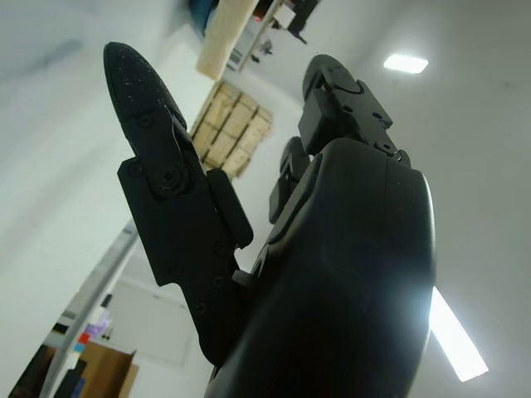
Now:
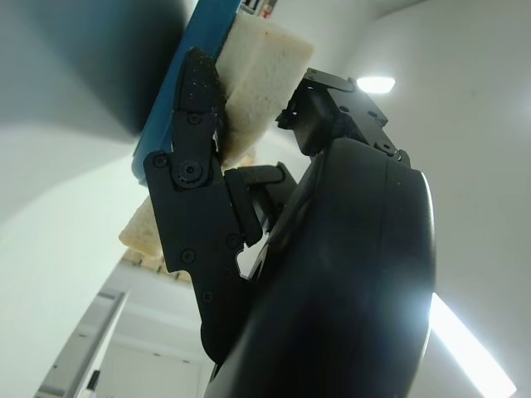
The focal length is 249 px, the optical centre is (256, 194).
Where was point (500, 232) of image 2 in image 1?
[503, 226]
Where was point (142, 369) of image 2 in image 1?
[143, 309]
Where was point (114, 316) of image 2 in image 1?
[128, 250]
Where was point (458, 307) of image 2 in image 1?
[447, 290]
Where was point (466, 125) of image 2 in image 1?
[492, 117]
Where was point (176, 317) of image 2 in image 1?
hidden
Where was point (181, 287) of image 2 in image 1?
hidden
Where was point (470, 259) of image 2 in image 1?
[467, 248]
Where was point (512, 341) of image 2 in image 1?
[493, 327]
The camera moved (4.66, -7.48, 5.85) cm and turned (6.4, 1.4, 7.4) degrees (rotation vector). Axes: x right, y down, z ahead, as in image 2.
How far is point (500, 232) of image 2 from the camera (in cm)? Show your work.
Match in image 1: (503, 226)
Lens distortion: too large to triangulate
Estimated depth ≈ 179.1 cm
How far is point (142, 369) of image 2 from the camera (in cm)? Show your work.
Match in image 1: (143, 309)
Lens distortion: small
With the camera's turn undone = (143, 309) rotated by (-6.4, -1.4, -7.4) degrees = (147, 362)
Parallax in y = 362 - 369 = -7 px, too small to triangulate
Estimated depth ≈ 318.8 cm
